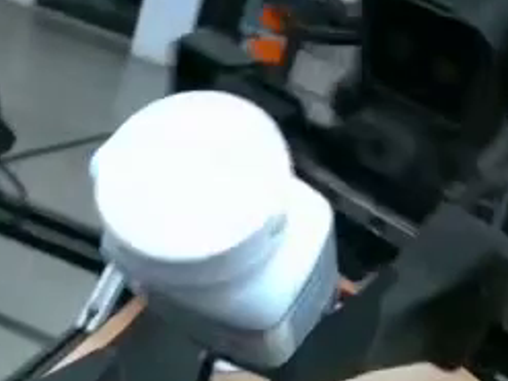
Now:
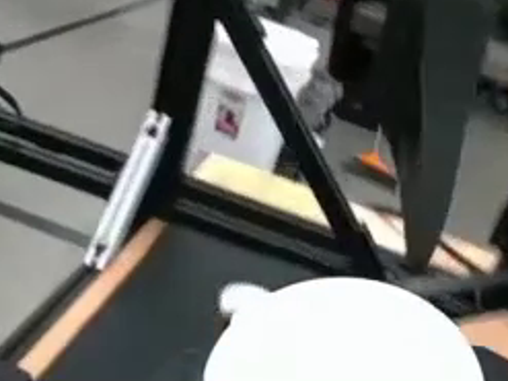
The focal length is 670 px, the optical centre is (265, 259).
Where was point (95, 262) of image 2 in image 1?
[86, 325]
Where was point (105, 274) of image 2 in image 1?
[95, 334]
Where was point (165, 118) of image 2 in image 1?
hidden
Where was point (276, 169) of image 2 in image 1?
hidden
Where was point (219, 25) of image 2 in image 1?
hidden
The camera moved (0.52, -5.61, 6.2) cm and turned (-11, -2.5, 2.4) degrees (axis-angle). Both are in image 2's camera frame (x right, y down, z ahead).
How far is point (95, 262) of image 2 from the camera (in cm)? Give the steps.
Same point in image 1: (86, 325)
Lens distortion: small
Without the rotation = (86, 325) rotated by (11, 2.5, -2.4) degrees = (117, 203)
Shift in y = 203 - 262 = -59 px
Pixels from centre = 203 - 259 = -56 px
Depth = (focal length · move down - pixels from centre · move ahead) / shift = (670 · (-5.61) - (-56) · 6.2) / (-59) = (-3758.7 - (-347.2)) / (-59) = -3411.5 / (-59) = 57.8 cm
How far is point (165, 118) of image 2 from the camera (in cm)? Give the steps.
Same point in image 1: hidden, so can't triangulate
Estimated depth ≈ 60.4 cm
